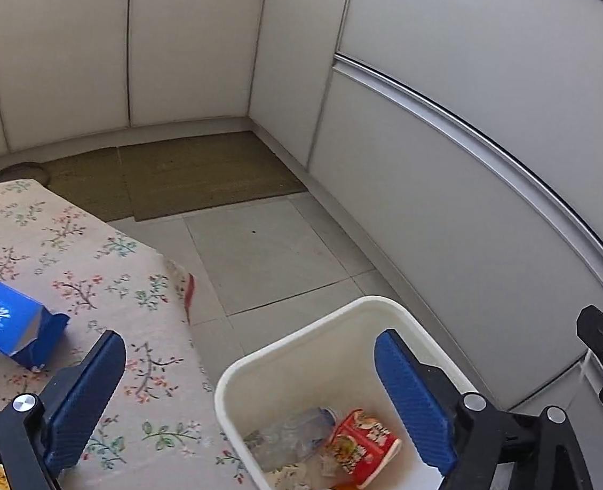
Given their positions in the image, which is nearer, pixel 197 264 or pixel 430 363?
pixel 430 363

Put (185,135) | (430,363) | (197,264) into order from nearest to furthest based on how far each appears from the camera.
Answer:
(430,363) < (197,264) < (185,135)

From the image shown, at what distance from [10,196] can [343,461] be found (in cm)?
59.6

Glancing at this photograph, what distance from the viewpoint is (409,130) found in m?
0.549

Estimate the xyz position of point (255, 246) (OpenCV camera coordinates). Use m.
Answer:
(-0.103, 0.004, 0.740)

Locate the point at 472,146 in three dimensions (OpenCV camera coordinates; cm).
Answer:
(27.3, -15.1, 45.1)

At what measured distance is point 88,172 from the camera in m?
0.795

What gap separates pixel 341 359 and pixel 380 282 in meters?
0.390

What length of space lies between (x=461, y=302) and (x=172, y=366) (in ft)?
1.599

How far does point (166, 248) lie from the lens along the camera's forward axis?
67.4 centimetres

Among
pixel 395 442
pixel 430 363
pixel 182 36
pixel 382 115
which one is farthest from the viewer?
pixel 182 36

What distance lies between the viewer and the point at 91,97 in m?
0.730

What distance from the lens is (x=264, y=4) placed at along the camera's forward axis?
80.1 centimetres

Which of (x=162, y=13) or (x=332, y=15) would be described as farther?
(x=162, y=13)

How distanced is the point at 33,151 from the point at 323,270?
0.921 metres

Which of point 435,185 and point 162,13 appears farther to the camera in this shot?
point 162,13

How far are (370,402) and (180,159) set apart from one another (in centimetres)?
84.3

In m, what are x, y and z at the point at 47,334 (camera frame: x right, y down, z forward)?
(-0.191, 0.070, 0.189)

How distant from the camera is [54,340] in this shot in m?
0.194

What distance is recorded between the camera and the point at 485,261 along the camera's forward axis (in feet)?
1.557

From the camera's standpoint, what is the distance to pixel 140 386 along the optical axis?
21.9cm

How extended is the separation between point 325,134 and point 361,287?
36.5 centimetres

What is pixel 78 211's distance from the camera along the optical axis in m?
0.345
